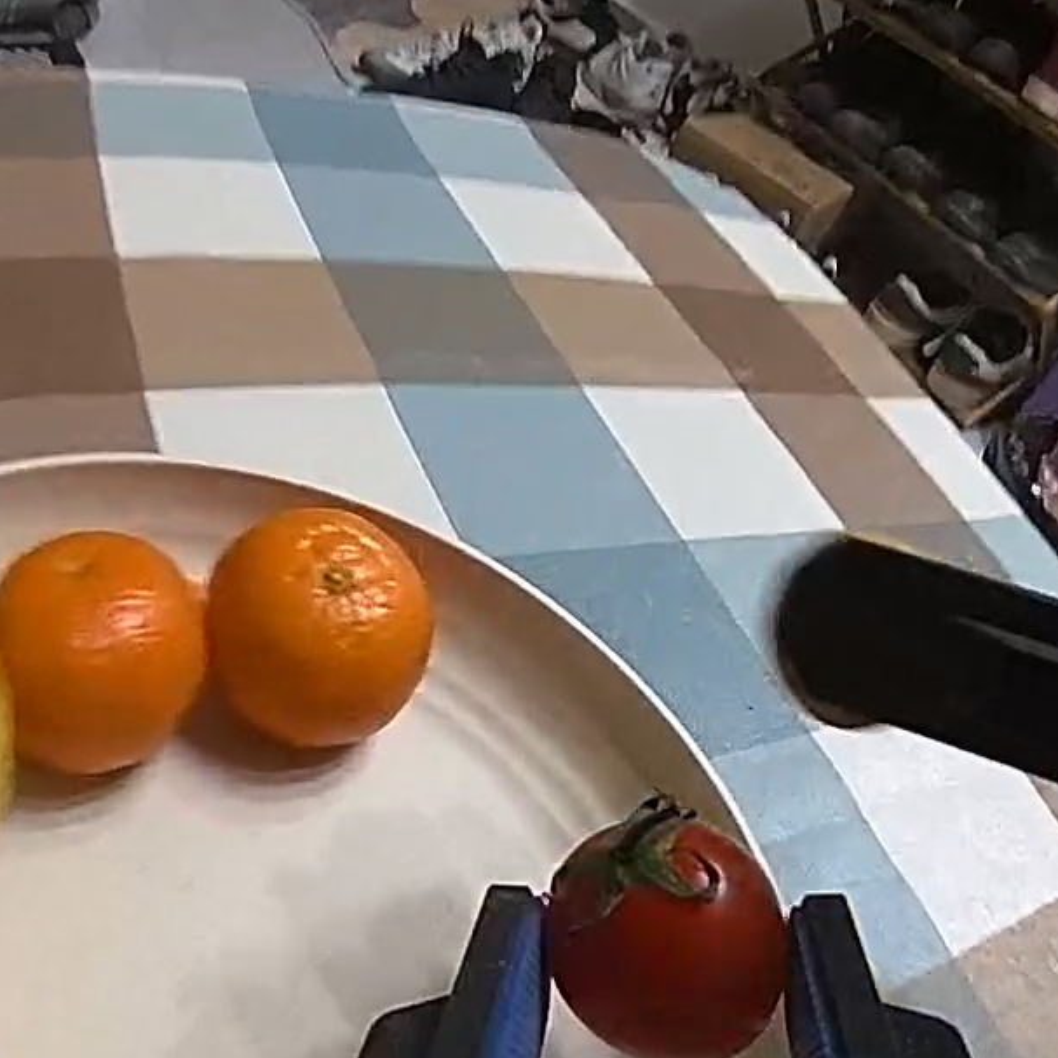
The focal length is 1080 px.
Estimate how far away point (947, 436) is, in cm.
45.0
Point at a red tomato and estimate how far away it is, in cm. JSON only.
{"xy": [670, 957], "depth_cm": 12.0}
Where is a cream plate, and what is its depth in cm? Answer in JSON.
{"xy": [272, 933], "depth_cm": 18.1}
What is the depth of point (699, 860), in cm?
12.4
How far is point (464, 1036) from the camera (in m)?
0.089
